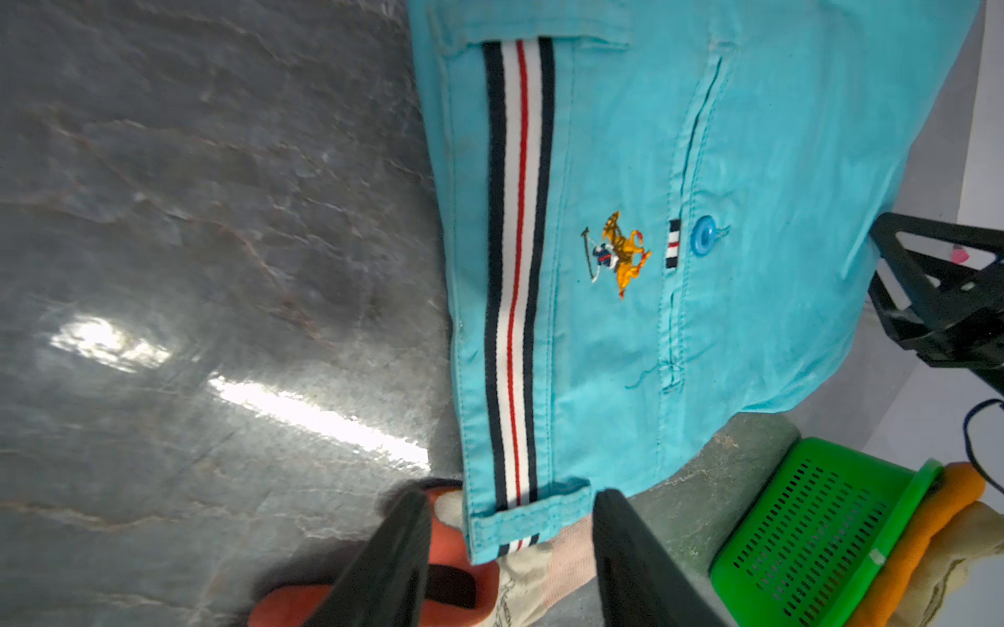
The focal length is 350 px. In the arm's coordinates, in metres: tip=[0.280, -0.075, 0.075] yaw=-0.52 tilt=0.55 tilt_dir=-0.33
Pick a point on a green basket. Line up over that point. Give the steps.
Green basket: at (796, 567)
Where the gripper would land: (430, 397)
Offset right in the picture ≈ 0.312 m
Offset up in the picture ≈ -0.248 m
Picture right, in the arm's axes = (cos(yaw), sin(yaw)) = (cos(-0.52), sin(-0.52)) = (0.868, -0.497)
Picture up, in the arm's axes = (-sin(yaw), cos(yaw)) = (0.497, 0.868)
Move = offset right * picture right + offset up * picture up = 0.312 * (0.868, -0.497) + (-0.248) * (0.497, 0.868) = (0.148, -0.370) m
Target = tip + move = (0.280, -0.075) + (0.148, -0.370) = (0.428, -0.445) m
Length of the move = sqrt(0.148^2 + (-0.370)^2) = 0.399 m
Lined up before moving (within 0.02 m)? 0.399 >= 0.02, so no
